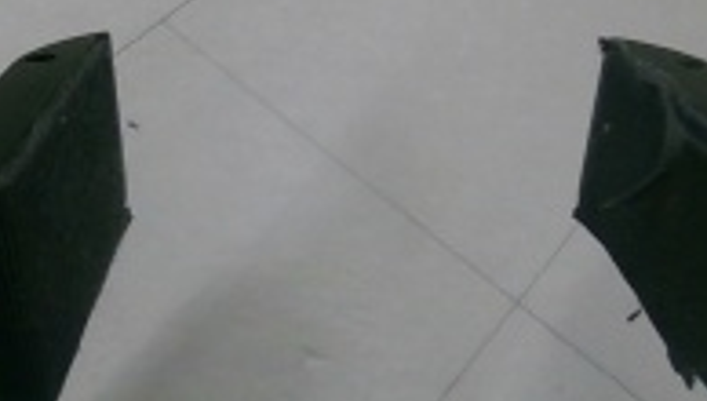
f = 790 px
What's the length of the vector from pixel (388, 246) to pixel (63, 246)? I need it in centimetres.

7.2 centimetres

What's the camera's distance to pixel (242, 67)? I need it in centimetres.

16.3 centimetres

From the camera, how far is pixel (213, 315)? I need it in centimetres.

13.7 centimetres

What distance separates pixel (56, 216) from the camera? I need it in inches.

3.3 inches

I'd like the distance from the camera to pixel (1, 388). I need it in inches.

3.2 inches

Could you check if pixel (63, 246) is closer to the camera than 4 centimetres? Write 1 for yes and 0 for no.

0

